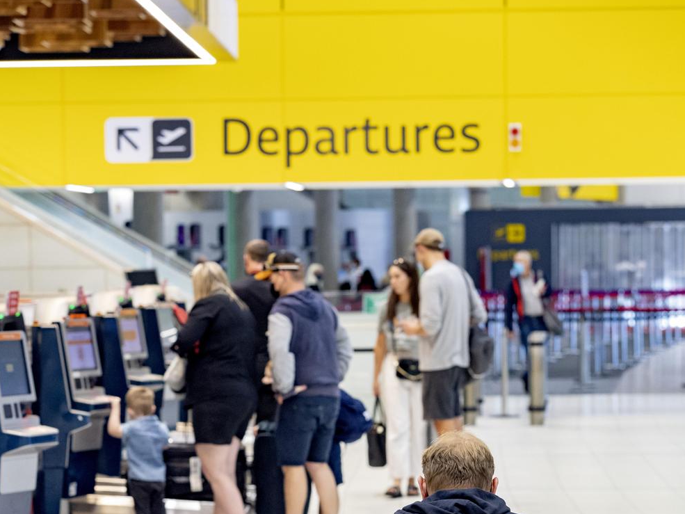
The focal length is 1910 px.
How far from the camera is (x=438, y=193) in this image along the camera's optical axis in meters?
53.8

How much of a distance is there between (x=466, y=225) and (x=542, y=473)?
9547 mm

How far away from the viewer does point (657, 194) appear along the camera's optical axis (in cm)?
3296

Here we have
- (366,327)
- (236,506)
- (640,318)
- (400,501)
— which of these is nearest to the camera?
(236,506)

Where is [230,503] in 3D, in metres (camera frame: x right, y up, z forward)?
(-0.50, -1.11, 8.59)

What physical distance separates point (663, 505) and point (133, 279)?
528 cm

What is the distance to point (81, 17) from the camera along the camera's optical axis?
8611 mm

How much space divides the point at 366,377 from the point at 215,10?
19.6ft

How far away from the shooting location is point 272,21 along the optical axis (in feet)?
37.3

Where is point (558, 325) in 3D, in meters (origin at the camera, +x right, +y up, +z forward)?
(1.98, -0.63, 17.53)

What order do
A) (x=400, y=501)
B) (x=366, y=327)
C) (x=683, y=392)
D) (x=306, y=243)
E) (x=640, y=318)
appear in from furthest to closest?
(x=306, y=243) > (x=640, y=318) > (x=683, y=392) > (x=366, y=327) > (x=400, y=501)

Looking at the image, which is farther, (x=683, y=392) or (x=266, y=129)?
(x=683, y=392)

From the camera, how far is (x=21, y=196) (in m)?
16.7

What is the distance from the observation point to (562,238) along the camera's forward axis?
21595 mm

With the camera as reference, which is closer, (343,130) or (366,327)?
(343,130)

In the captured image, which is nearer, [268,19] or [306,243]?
[268,19]

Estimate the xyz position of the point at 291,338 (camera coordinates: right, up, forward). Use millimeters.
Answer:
(-227, -364, 8542)

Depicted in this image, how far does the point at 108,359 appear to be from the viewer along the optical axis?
10.5m

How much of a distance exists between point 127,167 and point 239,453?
2.60m

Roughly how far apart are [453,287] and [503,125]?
1.66 m

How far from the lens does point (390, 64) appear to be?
1132cm

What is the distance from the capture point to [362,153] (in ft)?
37.1

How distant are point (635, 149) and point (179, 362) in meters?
3.73
